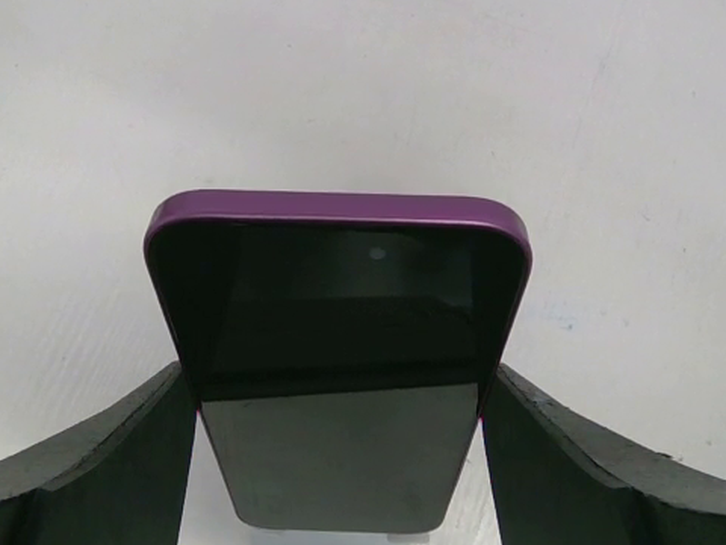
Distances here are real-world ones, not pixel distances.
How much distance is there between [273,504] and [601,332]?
17.7 centimetres

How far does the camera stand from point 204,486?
0.820 feet

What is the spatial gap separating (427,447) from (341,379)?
1.51 inches

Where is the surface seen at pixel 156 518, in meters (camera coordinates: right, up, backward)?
(-0.040, -0.047, -0.109)

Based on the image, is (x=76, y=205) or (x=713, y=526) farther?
(x=76, y=205)

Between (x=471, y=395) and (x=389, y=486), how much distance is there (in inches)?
2.06

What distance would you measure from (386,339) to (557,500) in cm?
4.4

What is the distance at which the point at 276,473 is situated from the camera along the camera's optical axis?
162 millimetres

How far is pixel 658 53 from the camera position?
0.318 m

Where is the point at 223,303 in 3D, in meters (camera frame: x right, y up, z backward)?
(-0.027, -0.006, -0.113)

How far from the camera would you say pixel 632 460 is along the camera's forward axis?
3.31 inches

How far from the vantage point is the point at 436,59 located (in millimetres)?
309

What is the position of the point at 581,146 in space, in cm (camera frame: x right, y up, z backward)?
(10.9, 6.3, -30.2)

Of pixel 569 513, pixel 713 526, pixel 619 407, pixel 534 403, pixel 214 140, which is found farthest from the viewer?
pixel 214 140

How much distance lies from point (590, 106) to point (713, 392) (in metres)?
0.151

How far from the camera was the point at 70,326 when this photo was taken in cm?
26.4

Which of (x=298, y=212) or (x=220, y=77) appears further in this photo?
(x=220, y=77)

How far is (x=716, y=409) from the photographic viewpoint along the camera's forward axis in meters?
0.272

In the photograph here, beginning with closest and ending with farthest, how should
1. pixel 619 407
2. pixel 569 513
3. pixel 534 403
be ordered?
pixel 569 513
pixel 534 403
pixel 619 407

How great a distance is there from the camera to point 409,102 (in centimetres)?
30.2

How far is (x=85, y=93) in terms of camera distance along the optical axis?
29.3 cm

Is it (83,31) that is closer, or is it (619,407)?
(619,407)

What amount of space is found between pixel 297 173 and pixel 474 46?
4.52 inches
